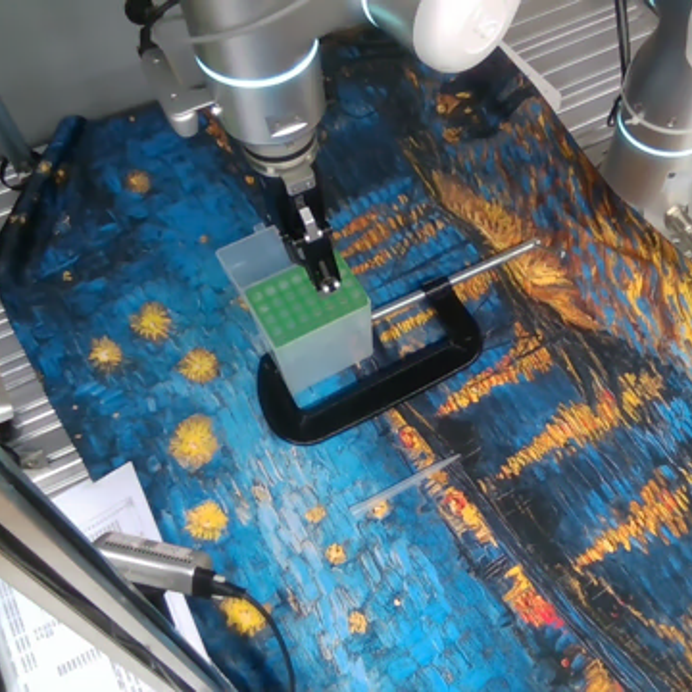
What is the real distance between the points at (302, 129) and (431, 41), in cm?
16.9
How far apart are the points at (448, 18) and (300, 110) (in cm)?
17.4
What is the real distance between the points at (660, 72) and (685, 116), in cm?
6.7
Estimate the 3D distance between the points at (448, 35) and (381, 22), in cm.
6.6
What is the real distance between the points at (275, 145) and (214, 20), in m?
0.135
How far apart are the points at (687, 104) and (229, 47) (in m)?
0.573
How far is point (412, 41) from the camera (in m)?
0.665
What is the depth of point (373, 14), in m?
0.683
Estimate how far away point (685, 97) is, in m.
1.025
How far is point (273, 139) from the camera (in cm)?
76.4
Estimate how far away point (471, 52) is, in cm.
67.8
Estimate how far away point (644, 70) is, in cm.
103.5
